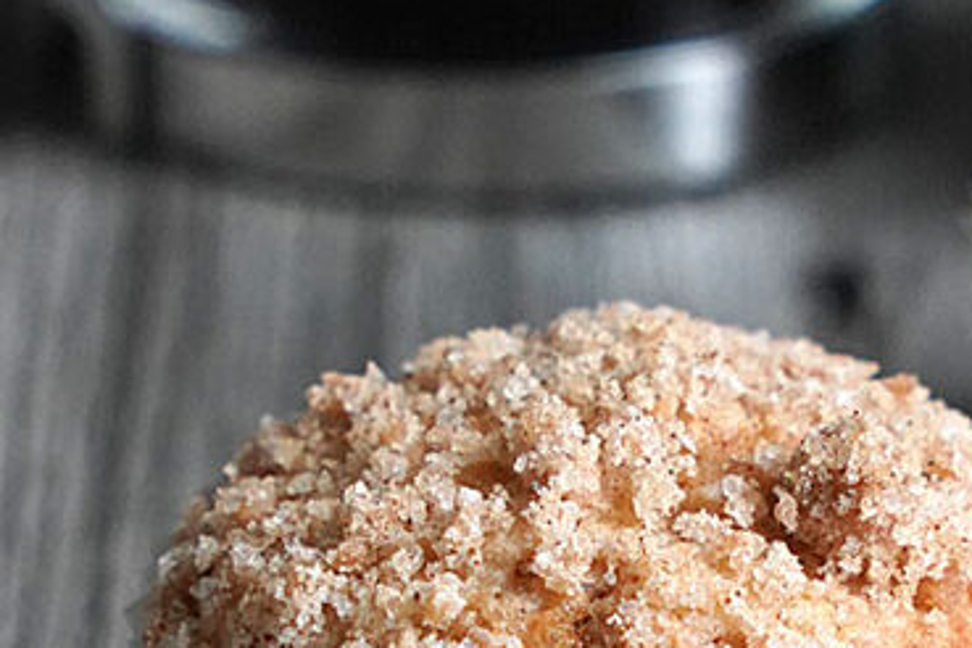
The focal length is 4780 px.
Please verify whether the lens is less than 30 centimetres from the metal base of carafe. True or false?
false
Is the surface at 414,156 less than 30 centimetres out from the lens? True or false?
false
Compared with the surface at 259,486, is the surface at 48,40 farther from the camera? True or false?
true
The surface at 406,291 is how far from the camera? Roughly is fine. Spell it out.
forty-five centimetres
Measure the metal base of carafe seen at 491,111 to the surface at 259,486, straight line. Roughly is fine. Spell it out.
twelve centimetres
